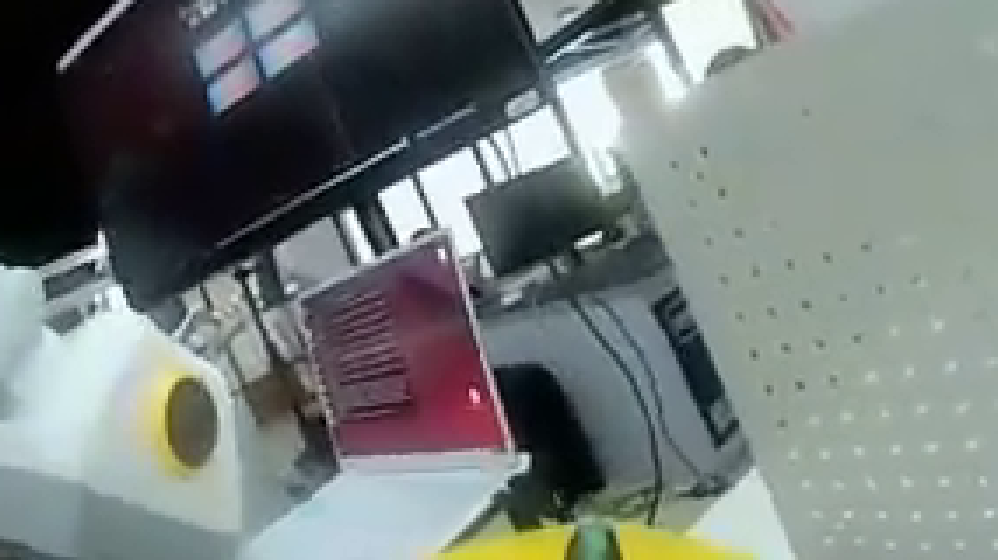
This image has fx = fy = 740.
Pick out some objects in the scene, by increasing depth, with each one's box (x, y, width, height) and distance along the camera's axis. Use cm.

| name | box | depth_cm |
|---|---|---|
| black office chair | [494, 364, 108, 161] | 266.6 |
| small black monitor | [466, 158, 150, 118] | 294.5 |

